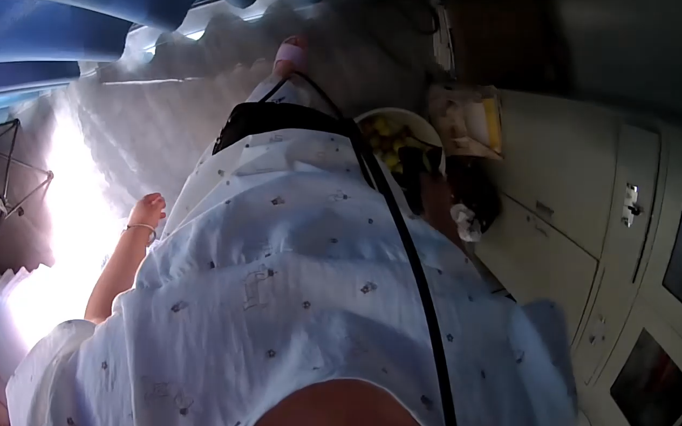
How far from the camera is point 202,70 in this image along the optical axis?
45.70 inches

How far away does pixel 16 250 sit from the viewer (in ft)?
4.043

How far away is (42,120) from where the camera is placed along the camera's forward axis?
3.505ft

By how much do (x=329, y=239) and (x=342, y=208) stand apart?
3.8 cm

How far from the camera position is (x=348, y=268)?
0.223m

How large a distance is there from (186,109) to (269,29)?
0.476 meters

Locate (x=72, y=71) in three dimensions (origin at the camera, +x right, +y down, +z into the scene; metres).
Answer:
(-1.011, -0.580, 0.885)

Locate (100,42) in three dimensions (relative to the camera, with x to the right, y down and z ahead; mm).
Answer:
(-756, -583, 766)

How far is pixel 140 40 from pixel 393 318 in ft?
4.839

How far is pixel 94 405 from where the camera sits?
0.394 feet

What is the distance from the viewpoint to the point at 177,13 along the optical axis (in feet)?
2.834

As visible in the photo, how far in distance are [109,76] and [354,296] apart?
4.878 ft

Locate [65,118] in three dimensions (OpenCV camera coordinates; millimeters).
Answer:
(-1253, -466, 1103)

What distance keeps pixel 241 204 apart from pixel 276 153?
0.102 meters

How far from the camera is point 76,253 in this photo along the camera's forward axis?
129.8 cm

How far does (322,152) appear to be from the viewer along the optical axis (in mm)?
361

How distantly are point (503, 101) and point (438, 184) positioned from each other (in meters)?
0.812

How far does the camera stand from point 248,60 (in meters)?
1.180
